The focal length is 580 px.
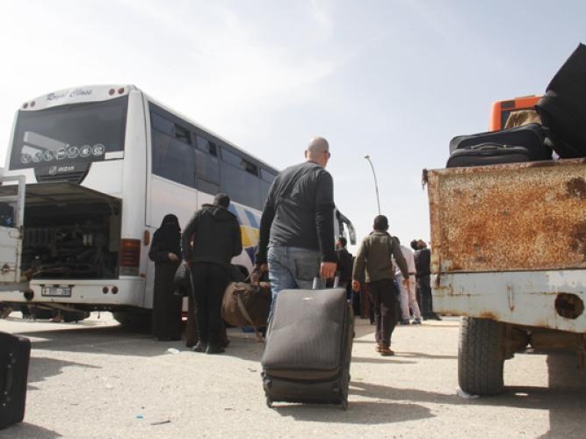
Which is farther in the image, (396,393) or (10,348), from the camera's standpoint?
(396,393)

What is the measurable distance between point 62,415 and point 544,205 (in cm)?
313

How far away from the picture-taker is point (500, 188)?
3.55 metres

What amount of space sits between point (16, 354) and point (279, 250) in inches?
78.9

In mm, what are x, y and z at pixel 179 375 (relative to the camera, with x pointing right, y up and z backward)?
(-982, -1350, -5028)

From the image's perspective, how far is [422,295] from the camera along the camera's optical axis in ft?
48.5

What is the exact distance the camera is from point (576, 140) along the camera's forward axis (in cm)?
369

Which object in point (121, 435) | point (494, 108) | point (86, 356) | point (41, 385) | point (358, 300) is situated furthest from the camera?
point (358, 300)

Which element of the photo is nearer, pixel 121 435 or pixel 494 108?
pixel 121 435

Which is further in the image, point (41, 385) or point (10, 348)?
point (41, 385)

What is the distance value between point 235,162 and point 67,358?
634 cm

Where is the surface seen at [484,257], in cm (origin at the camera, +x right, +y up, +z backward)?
(114, -23, -351)

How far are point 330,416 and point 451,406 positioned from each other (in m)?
0.90

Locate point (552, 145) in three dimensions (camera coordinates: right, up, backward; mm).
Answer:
(1741, 499, -3989)

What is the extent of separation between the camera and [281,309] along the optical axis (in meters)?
3.84

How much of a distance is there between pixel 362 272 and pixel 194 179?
3598mm

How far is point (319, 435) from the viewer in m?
3.11

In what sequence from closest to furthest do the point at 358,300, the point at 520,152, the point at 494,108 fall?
the point at 520,152
the point at 494,108
the point at 358,300

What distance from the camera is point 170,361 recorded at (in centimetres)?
586

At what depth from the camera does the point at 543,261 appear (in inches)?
133

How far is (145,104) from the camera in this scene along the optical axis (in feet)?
27.8

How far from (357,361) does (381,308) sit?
0.93m

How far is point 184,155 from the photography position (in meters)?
9.44
